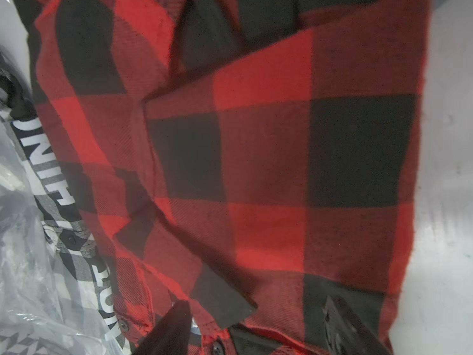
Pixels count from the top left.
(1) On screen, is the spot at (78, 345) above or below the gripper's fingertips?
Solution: below
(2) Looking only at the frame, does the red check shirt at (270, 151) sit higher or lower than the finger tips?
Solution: higher
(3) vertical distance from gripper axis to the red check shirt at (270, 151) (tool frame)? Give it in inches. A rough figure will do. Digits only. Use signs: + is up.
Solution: +2
